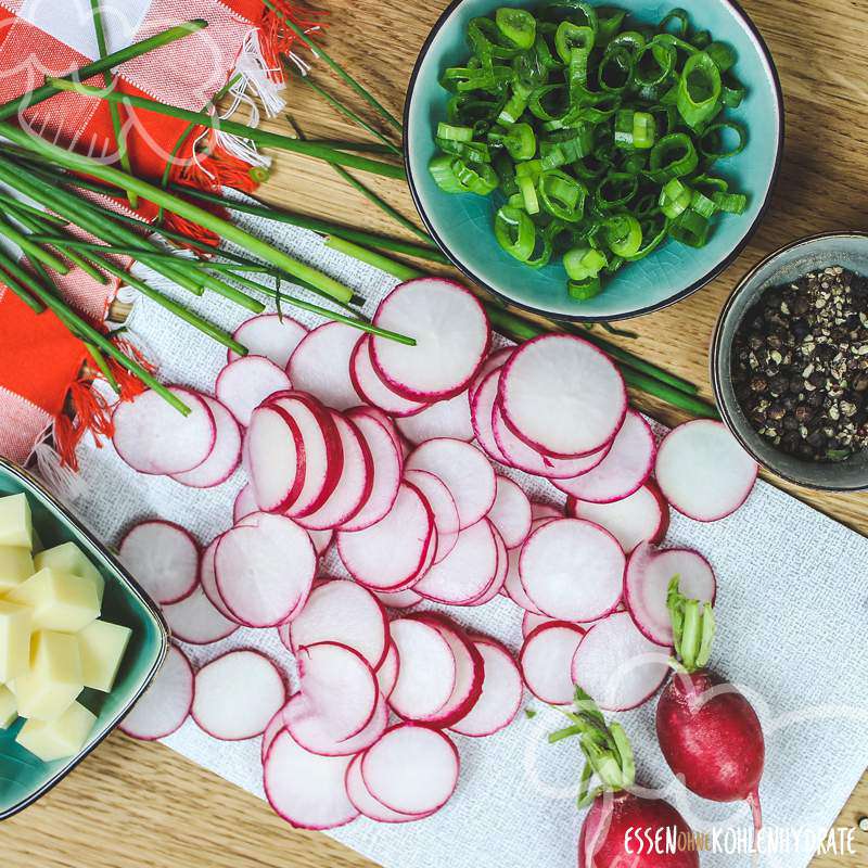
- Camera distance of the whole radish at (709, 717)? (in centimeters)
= 33.4
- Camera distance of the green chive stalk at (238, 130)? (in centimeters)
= 33.6
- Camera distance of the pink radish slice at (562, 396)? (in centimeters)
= 33.9
